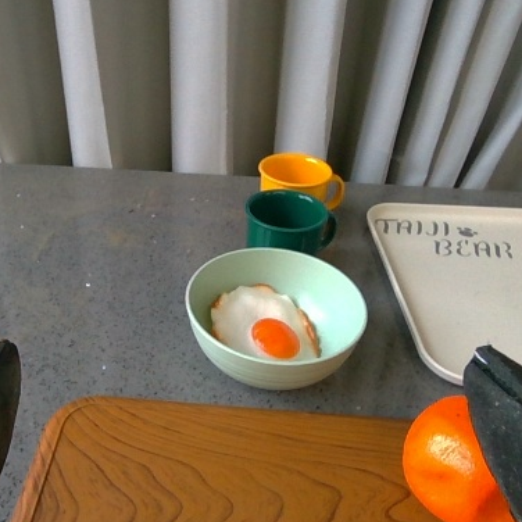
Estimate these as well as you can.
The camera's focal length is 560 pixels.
A lid slides in horizontally and hides the dark green mug only after hiding the orange at x=449, y=478. From which side of the image does it enter: right or left?
Answer: right
In the image, which direction should the dark green mug be nudged to increase its distance from the orange at x=449, y=478, left or right?
Answer: left
If the orange at x=449, y=478 and the dark green mug were lined up directly in front of the lens without changing how far each is from it, which would be at least partly hidden, the orange at x=449, y=478 or the dark green mug?
Answer: the dark green mug
Would the dark green mug take up more of the picture if it were relocated to the orange at x=449, y=478's position?
Answer: yes
